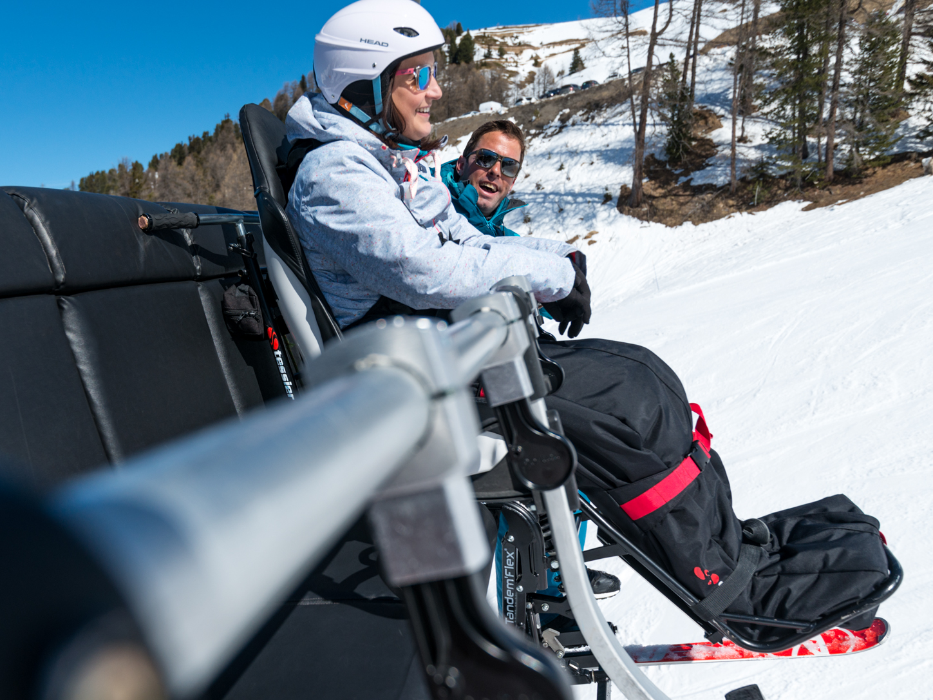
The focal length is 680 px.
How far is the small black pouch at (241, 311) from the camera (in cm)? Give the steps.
Opposite edges: (237, 284), (248, 340)
Actual span ~ 23.8 cm
Apparent span = sqrt((248 - 237)**2 + (340 - 284)**2) = 57 px
Distance = focal length * actual span / apparent span = 680 * 23.8 / 57 = 283.9 cm
